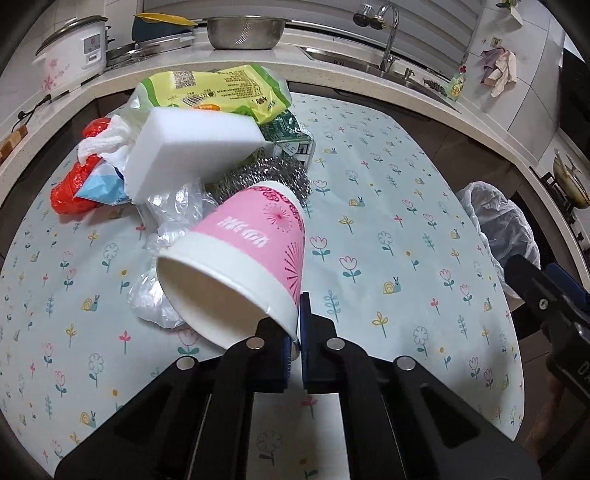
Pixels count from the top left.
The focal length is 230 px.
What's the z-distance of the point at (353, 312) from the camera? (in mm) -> Approximately 159 mm.
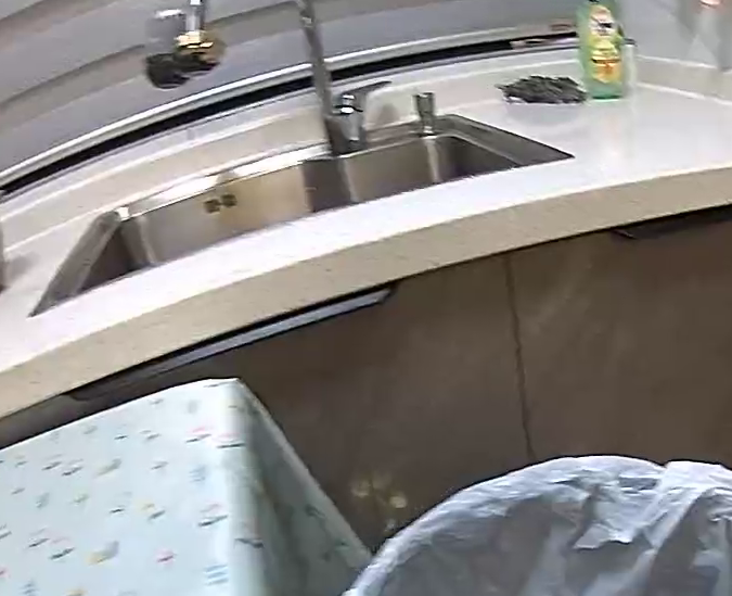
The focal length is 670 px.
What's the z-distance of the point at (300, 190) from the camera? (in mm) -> Approximately 1011 mm.
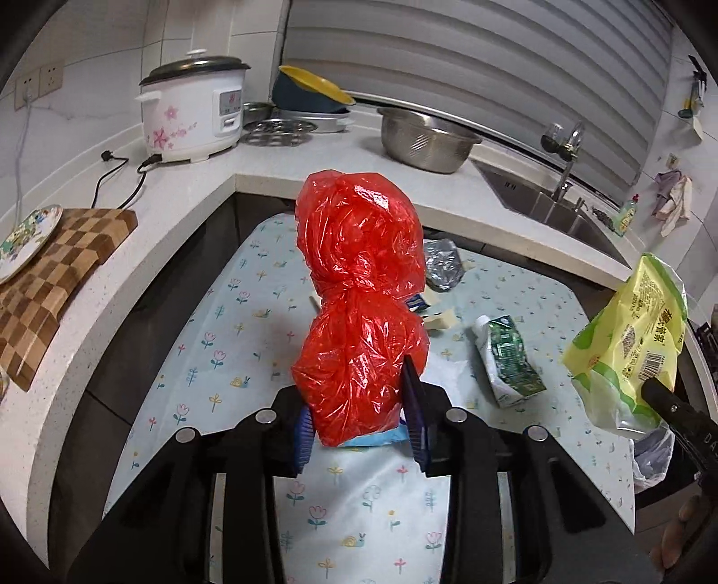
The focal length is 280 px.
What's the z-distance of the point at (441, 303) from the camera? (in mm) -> Approximately 389 mm.
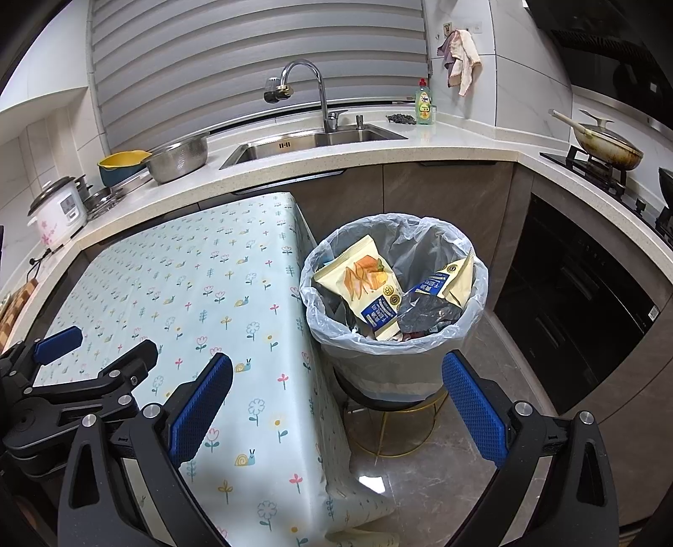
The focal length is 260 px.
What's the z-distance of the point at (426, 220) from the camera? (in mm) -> Approximately 391 mm.
